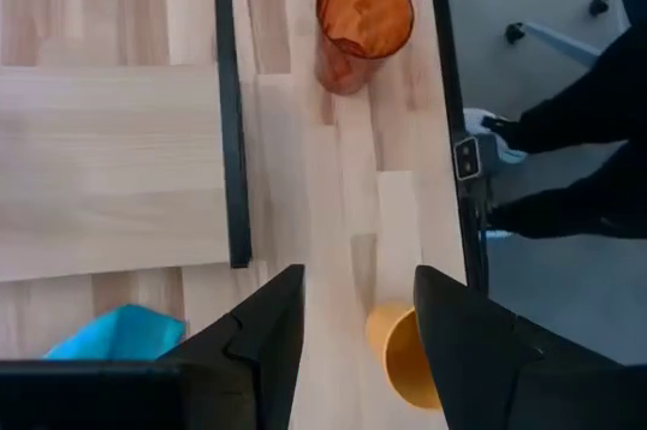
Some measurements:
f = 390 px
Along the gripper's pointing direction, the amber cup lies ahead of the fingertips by 36.9 centimeters.
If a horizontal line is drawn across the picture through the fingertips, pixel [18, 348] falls below it.
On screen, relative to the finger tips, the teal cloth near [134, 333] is lower.
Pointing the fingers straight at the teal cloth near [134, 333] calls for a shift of 20.5 centimeters left and 18.3 centimeters down.
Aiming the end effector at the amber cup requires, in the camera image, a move up.
